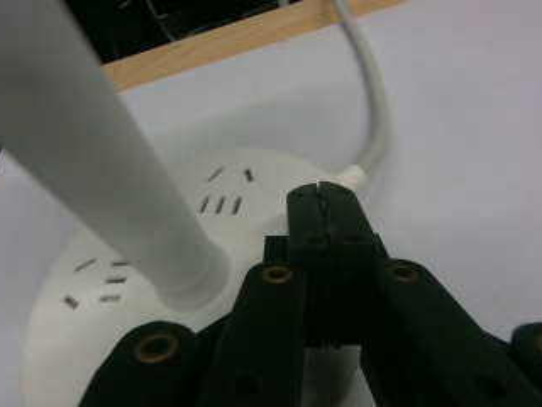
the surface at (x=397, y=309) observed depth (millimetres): 61
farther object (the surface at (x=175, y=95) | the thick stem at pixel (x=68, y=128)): surface at (x=175, y=95)
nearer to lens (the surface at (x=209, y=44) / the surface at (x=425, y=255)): surface at (x=425, y=255)
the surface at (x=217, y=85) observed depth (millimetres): 237
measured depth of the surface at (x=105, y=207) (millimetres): 78
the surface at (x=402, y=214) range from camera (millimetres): 147
